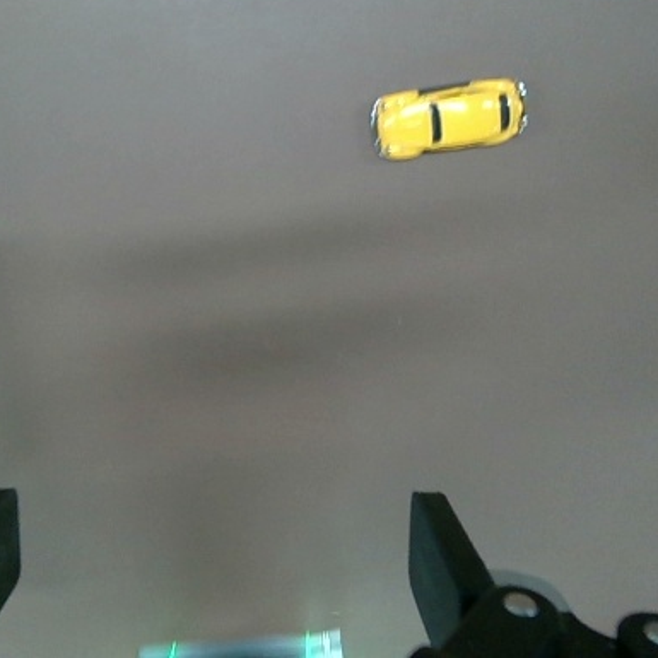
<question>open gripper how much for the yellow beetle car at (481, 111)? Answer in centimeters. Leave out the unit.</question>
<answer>4.7</answer>
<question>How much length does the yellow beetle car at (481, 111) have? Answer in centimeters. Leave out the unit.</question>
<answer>10.9</answer>
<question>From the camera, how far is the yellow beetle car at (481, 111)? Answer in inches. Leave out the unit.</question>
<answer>18.5</answer>
